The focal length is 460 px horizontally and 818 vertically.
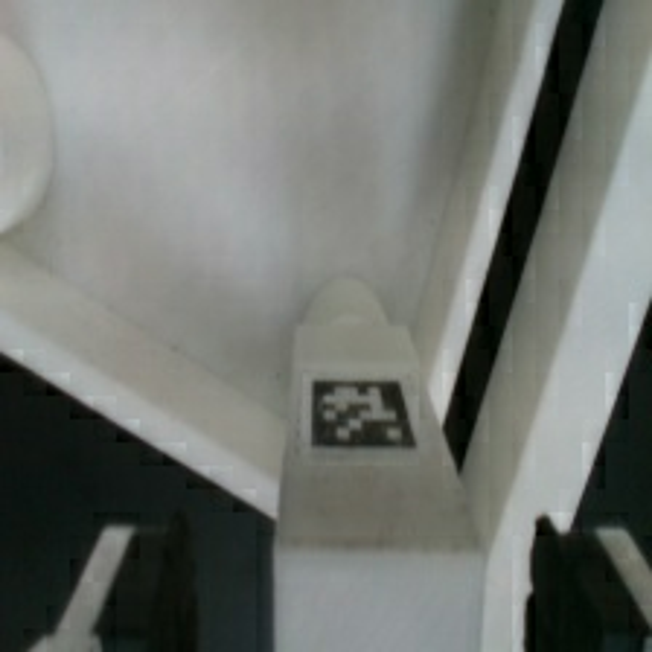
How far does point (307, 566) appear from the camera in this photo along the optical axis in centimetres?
6.5

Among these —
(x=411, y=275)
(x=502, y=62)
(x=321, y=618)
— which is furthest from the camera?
(x=411, y=275)

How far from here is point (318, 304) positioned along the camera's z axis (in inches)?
6.01

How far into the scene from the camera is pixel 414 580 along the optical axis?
0.07 m

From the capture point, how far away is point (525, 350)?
146 millimetres

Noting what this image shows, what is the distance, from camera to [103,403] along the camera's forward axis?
12.7cm

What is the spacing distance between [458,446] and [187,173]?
0.11 m

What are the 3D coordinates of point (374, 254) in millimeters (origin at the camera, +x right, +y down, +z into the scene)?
(14, -12, 152)

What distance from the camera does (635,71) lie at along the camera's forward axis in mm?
123

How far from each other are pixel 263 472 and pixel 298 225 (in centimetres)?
4.6

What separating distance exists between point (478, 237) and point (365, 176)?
1.56 inches

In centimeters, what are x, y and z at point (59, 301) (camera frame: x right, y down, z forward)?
(-8.2, -0.3, 14.0)

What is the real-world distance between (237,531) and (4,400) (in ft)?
0.27

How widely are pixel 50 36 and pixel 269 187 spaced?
6.9 cm

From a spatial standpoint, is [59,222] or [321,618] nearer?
[321,618]

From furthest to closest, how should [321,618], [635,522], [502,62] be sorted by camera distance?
[635,522] → [502,62] → [321,618]

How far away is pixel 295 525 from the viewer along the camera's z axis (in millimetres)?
70

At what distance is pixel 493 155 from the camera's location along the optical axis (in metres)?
0.12

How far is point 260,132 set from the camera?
0.476 feet

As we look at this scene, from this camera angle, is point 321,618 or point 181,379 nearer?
point 321,618

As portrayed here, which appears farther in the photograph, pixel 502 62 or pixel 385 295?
pixel 385 295

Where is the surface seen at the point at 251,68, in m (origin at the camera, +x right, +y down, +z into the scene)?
(-0.024, -0.044, 0.142)

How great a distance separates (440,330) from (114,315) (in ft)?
0.34
